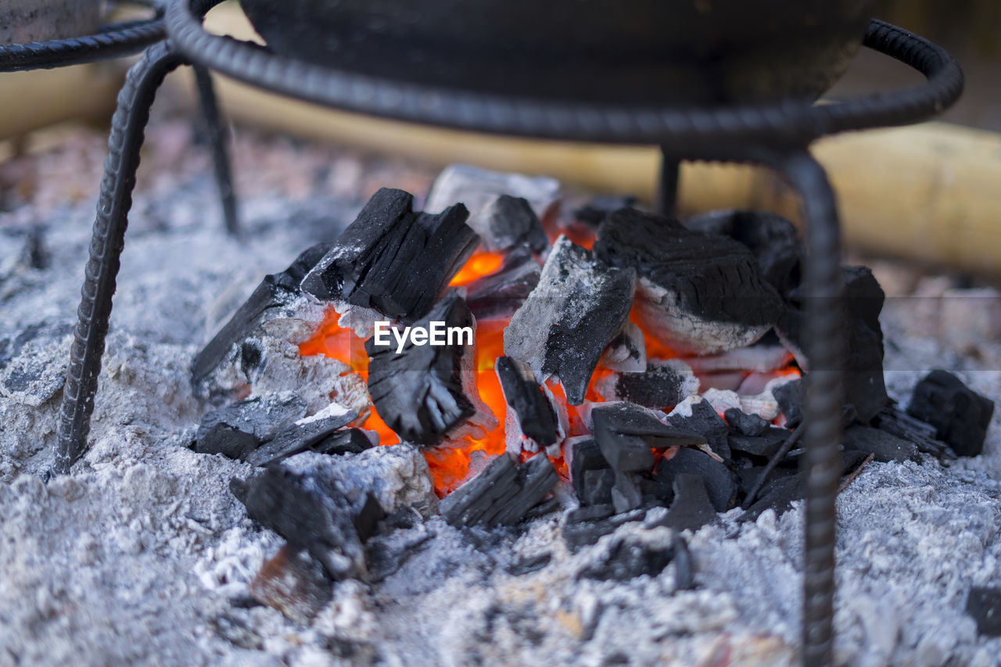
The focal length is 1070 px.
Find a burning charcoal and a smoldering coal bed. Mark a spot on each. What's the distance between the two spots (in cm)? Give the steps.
Burning charcoal: pixel (690, 282), depth ≈ 46.5 cm
Smoldering coal bed: pixel (540, 385), depth ≈ 44.6 cm
Offset across the image ≈ 7.9 cm
Depth offset = 46.5 − 44.6 = 1.9 cm
Straight-line distance = √(offset across the image² + depth offset²) = √(7.9² + 1.9²) = 8.1 cm
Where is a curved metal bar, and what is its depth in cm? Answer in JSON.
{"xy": [107, 249], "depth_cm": 41.1}
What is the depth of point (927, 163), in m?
0.640
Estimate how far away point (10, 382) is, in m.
0.467
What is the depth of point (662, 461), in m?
0.440
